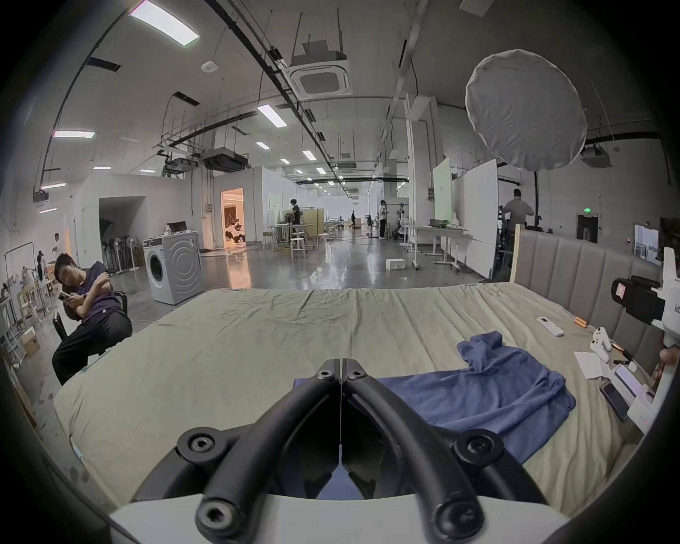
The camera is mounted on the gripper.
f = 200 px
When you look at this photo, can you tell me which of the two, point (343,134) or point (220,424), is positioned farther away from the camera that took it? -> point (343,134)
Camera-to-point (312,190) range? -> 7.24 m
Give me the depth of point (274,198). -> 7.09 m
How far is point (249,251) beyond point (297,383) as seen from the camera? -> 5.54 m
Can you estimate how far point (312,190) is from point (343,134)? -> 2.58 m
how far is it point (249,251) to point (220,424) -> 6.35 m
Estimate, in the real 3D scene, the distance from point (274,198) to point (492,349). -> 7.88 m
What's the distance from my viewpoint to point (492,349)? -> 0.46 m
